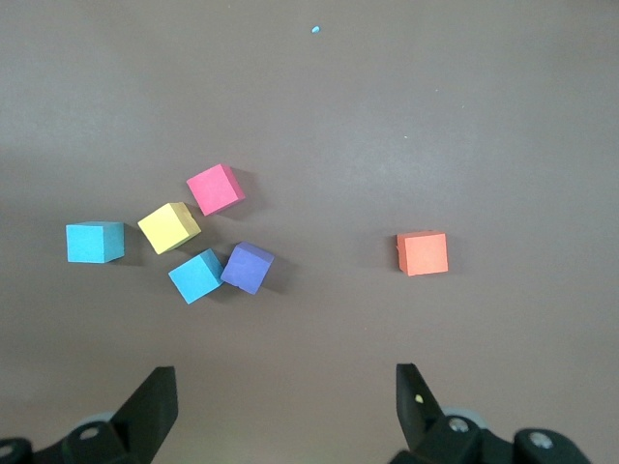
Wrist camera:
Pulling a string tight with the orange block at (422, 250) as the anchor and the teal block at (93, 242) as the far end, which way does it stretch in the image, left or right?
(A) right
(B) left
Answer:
B
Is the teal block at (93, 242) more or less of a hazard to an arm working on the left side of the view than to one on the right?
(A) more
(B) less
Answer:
A
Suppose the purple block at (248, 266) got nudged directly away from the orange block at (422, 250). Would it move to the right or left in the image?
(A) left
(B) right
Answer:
A
